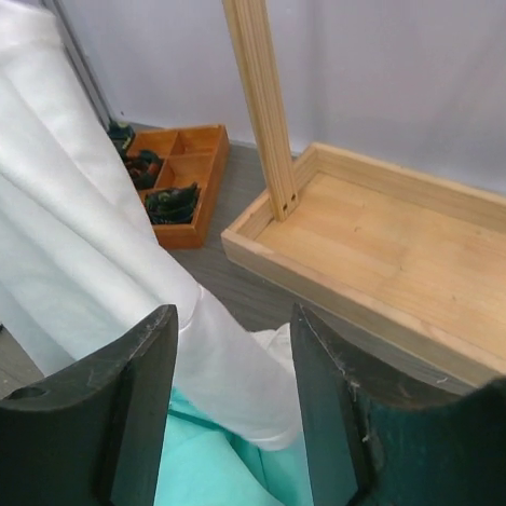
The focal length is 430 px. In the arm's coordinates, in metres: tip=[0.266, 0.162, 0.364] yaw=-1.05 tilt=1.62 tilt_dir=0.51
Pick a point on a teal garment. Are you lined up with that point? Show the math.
Teal garment: at (215, 475)
Going straight down, the gripper lands at: (287, 475)
Offset right in the image ≈ -0.045 m
Offset up in the image ≈ -0.003 m
Image right, in the arm's axes = (cos(yaw), sin(yaw)) = (cos(-1.05), sin(-1.05)) = (0.498, -0.867)
Image up, in the arm's axes = (-sin(yaw), cos(yaw)) = (0.867, 0.498)
Move = offset right × image right + offset up × image up = -0.045 × (0.498, -0.867) + (-0.003) × (0.867, 0.498) = (-0.025, 0.038) m
Target = tip + move = (0.266, 0.162) + (-0.025, 0.038) = (0.241, 0.200) m
Distance to move = √((-0.025)² + 0.038²) = 0.045 m
Lined up (within 0.02 m)? 0.045 ≥ 0.02, so no
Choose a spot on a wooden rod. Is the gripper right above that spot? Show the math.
Wooden rod: at (262, 81)
Going straight down, the gripper lands at: (287, 475)
Offset right in the image ≈ 0.011 m (as if seen from straight overhead; perspective puts the point's pixel left of the landing spot)
Offset up in the image ≈ 0.387 m
Image right, in the arm's axes = (cos(yaw), sin(yaw)) = (cos(-1.05), sin(-1.05)) = (0.498, -0.867)
Image up, in the arm's axes = (-sin(yaw), cos(yaw)) = (0.867, 0.498)
Move = offset right × image right + offset up × image up = 0.011 × (0.498, -0.867) + 0.387 × (0.867, 0.498) = (0.341, 0.183) m
Target = tip + move = (0.266, 0.162) + (0.341, 0.183) = (0.607, 0.345) m
Distance to move = √(0.341² + 0.183²) = 0.387 m
Lined up (within 0.02 m)? 0.387 ≥ 0.02, so no
